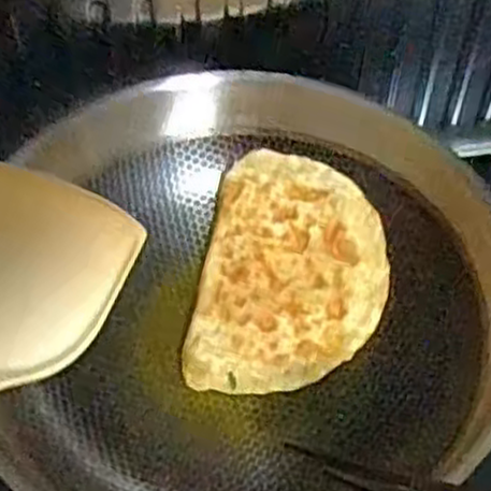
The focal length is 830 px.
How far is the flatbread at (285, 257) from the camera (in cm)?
56.0
